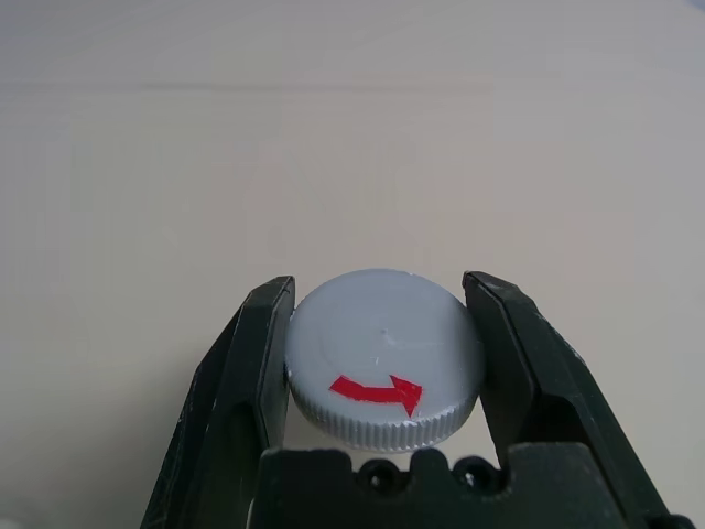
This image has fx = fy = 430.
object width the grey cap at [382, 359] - 0.05 m
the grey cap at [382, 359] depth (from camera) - 0.10 m
